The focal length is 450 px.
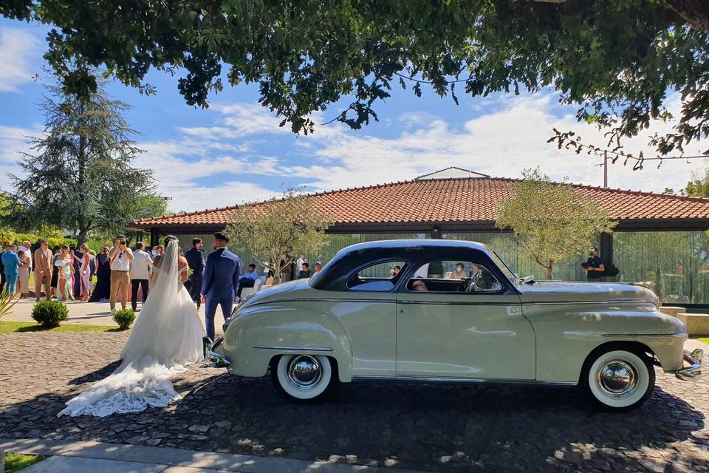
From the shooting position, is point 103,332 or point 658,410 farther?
point 103,332

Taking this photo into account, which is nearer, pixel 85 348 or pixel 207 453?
pixel 207 453

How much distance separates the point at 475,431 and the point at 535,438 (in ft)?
1.74

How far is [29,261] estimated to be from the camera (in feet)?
50.1

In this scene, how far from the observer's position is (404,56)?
6406 millimetres

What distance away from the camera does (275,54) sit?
5.90 meters

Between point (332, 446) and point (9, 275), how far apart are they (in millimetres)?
14030

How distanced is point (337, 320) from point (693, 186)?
36.2 m

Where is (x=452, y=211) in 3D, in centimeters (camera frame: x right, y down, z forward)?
(382, -97, 1752)

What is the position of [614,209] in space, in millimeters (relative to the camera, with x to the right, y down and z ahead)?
(9473, -984, 16375)

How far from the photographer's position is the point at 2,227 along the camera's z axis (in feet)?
111

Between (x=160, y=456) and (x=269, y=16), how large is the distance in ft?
14.2

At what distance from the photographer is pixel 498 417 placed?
4645 mm

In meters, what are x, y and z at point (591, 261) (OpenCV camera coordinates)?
(7.04, 0.73, 13.31)

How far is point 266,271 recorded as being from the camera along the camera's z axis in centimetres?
1781

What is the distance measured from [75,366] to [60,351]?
4.24ft

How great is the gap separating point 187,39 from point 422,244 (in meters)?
4.01

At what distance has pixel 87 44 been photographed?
15.6 ft

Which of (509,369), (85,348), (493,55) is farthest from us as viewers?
(85,348)

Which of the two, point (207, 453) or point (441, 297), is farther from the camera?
point (441, 297)

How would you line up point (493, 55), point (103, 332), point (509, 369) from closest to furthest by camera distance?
point (509, 369), point (493, 55), point (103, 332)

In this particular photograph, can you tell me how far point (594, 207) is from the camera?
40.7 feet

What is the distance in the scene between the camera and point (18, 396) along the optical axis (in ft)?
17.0
